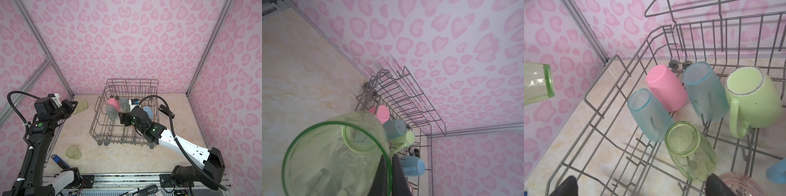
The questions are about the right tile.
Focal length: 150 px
Compute the left/right, up/down and forward/back components of the move to the salmon translucent cup at (x=742, y=187), in the hand frame. I need it in mm. No need to be exact.

Right: 126 millimeters, down: 87 millimeters, forward: 57 millimeters.

